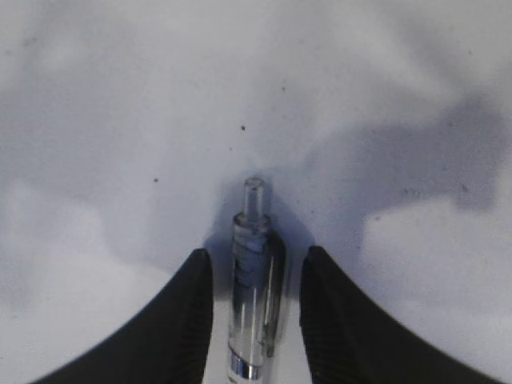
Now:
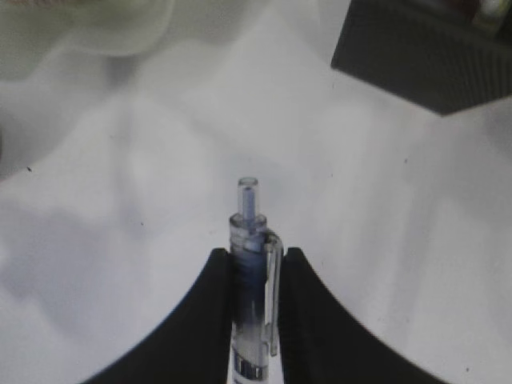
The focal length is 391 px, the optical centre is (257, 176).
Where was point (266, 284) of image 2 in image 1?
moved
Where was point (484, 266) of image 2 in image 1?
out of view
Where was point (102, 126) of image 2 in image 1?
out of view
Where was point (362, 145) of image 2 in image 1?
out of view
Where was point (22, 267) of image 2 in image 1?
out of view
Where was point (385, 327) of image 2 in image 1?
[408, 219]
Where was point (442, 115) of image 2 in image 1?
out of view
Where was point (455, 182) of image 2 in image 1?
out of view
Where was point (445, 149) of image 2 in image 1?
out of view
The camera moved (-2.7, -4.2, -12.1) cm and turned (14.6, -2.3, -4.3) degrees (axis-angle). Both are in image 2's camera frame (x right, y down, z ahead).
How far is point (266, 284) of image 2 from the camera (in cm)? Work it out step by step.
Same point in image 1: it moved, so can't triangulate
Estimated depth ≈ 11.0 cm
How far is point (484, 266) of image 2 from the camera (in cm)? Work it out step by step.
Same point in image 1: out of view, so can't triangulate
Estimated depth ≈ 22.0 cm
